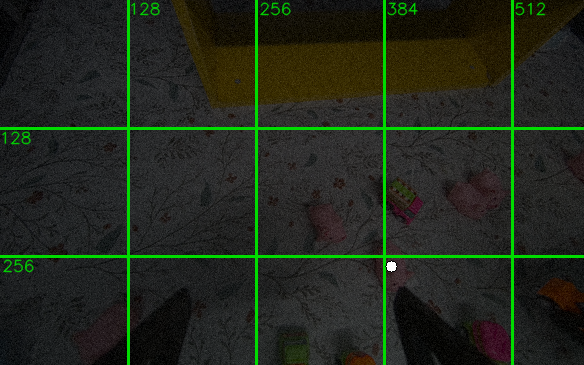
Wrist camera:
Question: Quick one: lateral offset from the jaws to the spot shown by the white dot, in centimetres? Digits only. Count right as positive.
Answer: 10.8

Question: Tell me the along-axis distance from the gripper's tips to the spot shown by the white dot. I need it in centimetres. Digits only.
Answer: 9.6

